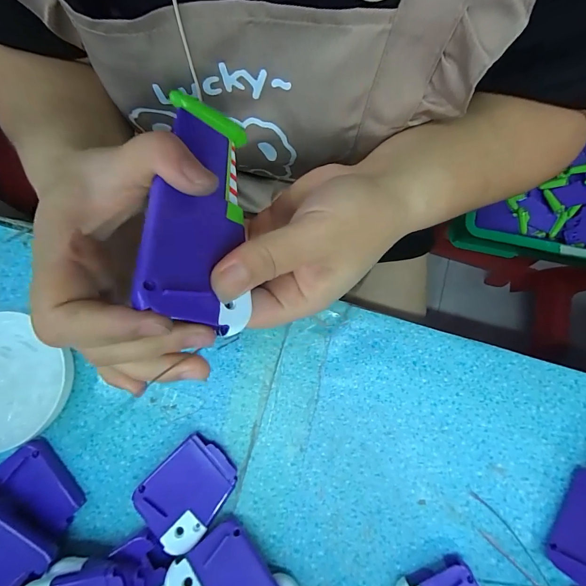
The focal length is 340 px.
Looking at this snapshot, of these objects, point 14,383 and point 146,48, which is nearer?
point 146,48

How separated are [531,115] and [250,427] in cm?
28.8

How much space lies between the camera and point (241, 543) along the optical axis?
0.725ft

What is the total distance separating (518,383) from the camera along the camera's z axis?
0.249 m

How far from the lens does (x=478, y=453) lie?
0.790ft

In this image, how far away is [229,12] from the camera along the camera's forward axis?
177 mm

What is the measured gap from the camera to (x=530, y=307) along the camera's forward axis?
0.953 metres

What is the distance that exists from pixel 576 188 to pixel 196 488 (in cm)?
66.0

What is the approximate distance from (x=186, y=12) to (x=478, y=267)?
106.5 cm

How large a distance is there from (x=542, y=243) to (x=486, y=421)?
1.280ft

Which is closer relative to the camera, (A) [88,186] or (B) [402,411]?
(A) [88,186]

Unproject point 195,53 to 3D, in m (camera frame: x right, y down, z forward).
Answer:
(-0.054, -0.135, 0.192)

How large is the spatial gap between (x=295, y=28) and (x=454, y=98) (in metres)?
0.094

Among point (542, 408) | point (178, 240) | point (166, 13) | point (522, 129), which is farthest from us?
point (542, 408)

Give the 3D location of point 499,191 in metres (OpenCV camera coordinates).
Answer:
(0.139, -0.069, 0.225)

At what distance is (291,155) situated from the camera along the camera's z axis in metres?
0.254

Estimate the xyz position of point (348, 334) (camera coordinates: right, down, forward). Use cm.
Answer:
(4.2, 3.1, 25.8)

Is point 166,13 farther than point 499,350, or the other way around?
point 499,350

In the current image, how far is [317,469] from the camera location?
0.242 metres

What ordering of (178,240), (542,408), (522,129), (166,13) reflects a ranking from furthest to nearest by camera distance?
(542,408) → (522,129) → (166,13) → (178,240)

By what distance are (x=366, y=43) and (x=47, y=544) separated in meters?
0.345

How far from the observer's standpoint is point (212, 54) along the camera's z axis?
0.637 ft

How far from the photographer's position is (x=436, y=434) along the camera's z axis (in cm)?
24.4
